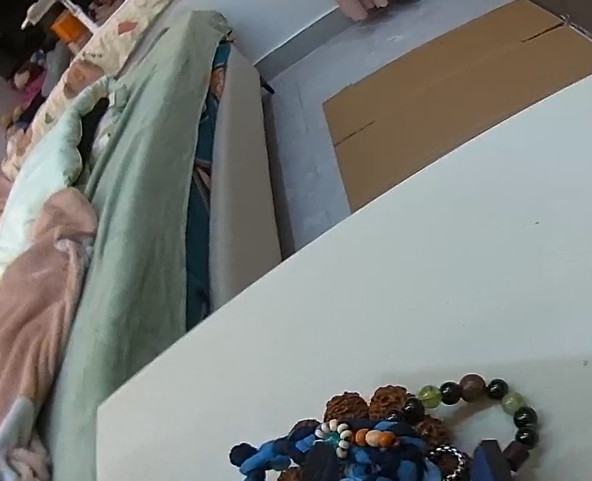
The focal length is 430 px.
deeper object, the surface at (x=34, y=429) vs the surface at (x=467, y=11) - the surface at (x=467, y=11)
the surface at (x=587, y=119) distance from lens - 16.1 cm
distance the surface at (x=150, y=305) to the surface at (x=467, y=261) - 38.8 cm
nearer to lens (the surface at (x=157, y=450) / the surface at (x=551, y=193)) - the surface at (x=551, y=193)
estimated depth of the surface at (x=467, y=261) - 16.7 cm
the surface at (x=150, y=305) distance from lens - 47.0 cm
